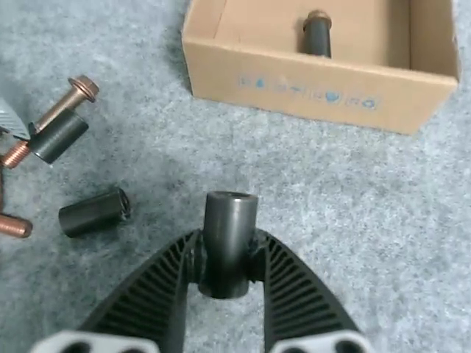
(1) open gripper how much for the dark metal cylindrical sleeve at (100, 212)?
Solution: That'd be about 0.7 in.
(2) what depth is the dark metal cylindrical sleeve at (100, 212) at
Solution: Maybe 7.0 in.
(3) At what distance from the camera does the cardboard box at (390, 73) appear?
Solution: Maybe 6.8 in.
